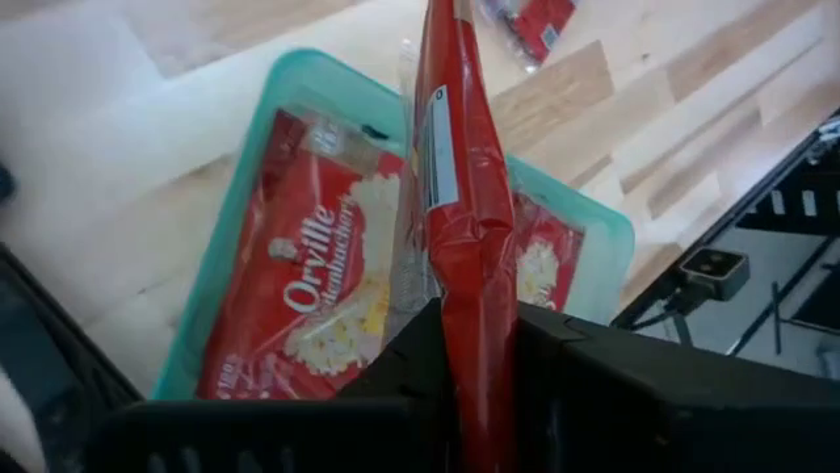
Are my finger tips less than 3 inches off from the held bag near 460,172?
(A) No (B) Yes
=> B
